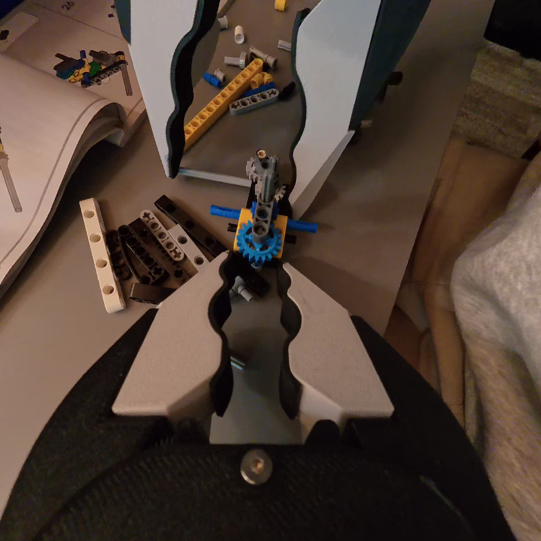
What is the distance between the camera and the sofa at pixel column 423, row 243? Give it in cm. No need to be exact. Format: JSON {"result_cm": 23}
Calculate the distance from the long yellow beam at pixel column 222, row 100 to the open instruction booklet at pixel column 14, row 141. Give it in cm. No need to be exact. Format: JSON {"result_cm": 12}
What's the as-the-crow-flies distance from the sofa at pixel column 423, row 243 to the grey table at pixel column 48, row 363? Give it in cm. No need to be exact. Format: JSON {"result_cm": 27}
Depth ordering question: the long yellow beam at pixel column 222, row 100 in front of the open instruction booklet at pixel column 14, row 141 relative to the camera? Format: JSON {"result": false}
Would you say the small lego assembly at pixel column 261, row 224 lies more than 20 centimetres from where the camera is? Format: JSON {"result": false}
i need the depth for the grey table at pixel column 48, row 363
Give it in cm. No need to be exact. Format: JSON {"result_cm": 13}
